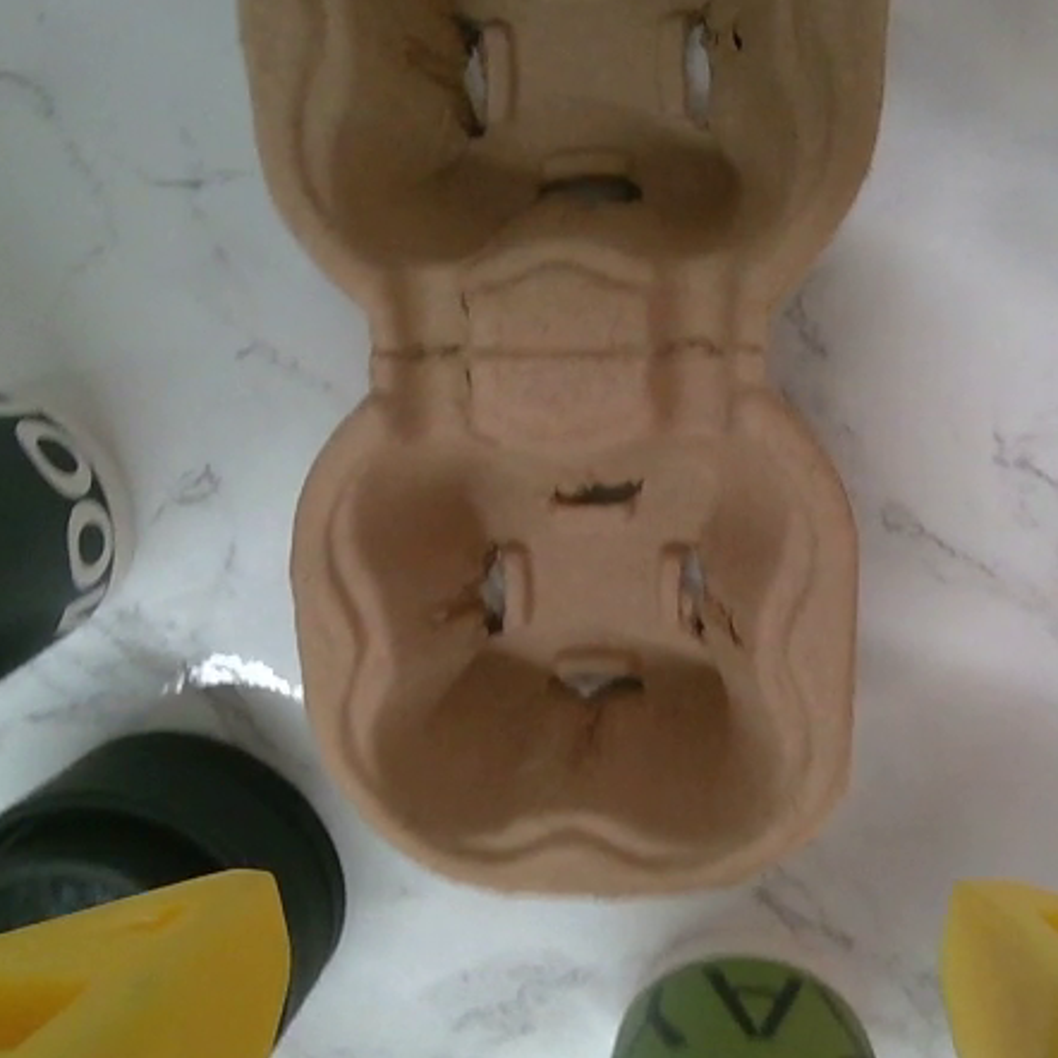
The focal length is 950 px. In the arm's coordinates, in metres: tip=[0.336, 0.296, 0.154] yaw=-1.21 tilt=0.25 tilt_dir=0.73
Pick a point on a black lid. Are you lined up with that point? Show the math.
Black lid: at (154, 812)
Spot straight below the gripper: (667, 611)
Gap right in the image ≈ -0.117 m
Gap up in the image ≈ -0.046 m
Image right, in the arm's axes = (cos(yaw), sin(yaw)) = (cos(-1.21), sin(-1.21)) = (0.353, -0.936)
Image up, in the arm's axes = (-sin(yaw), cos(yaw)) = (0.936, 0.353)
Move = gap right · image right + gap up · image up = -0.117 · (0.353, -0.936) + (-0.046) · (0.936, 0.353) = (-0.084, 0.093) m
New position = tip + move = (0.336, 0.296) + (-0.084, 0.093) = (0.252, 0.389) m
Distance to move = √((-0.084)² + 0.093²) = 0.125 m
Lined up (within 0.02 m)? 0.125 ≥ 0.02, so no
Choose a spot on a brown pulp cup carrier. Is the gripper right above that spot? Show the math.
Brown pulp cup carrier: at (578, 539)
Spot straight below the gripper: (667, 611)
Gap right in the image ≈ -0.021 m
Gap up in the image ≈ 0.015 m
Image right, in the arm's axes = (cos(yaw), sin(yaw)) = (cos(-1.21), sin(-1.21)) = (0.353, -0.936)
Image up, in the arm's axes = (-sin(yaw), cos(yaw)) = (0.936, 0.353)
Move = gap right · image right + gap up · image up = -0.021 · (0.353, -0.936) + 0.015 · (0.936, 0.353) = (0.007, 0.025) m
New position = tip + move = (0.336, 0.296) + (0.007, 0.025) = (0.343, 0.321) m
Distance to move = √(0.007² + 0.025²) = 0.026 m
Lined up (within 0.02 m)? 0.026 ≥ 0.02, so no
